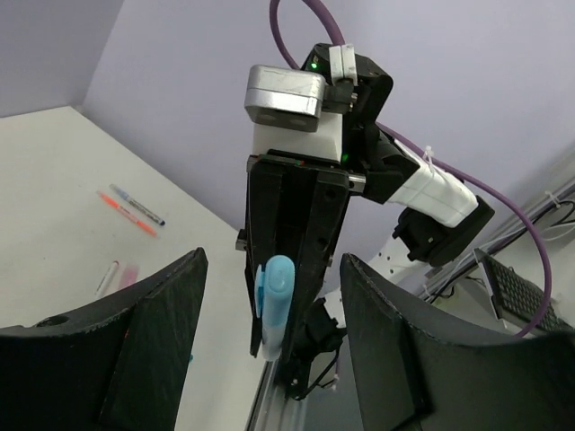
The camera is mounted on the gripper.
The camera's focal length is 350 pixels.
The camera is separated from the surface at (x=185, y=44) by 31 inches.
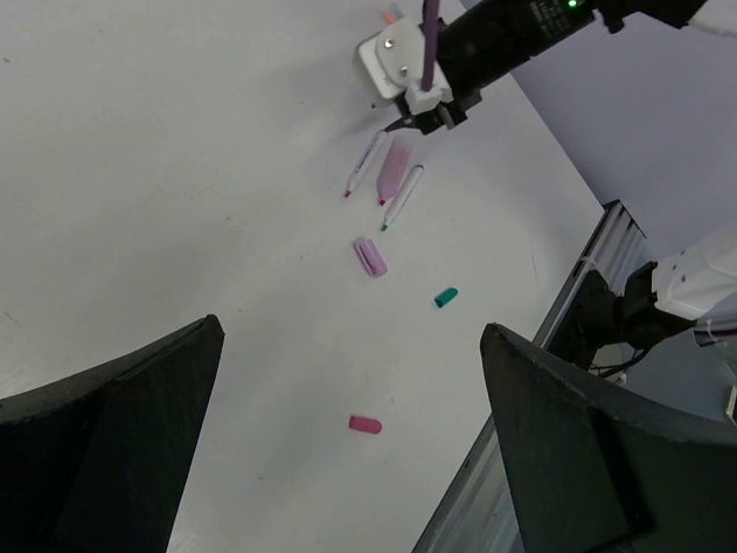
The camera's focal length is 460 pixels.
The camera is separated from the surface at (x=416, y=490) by 18 inches.
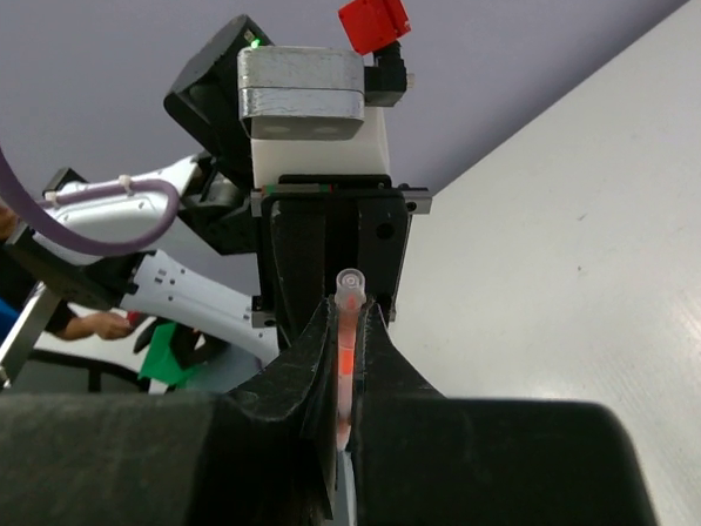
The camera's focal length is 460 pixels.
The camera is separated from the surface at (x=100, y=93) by 25 inches.
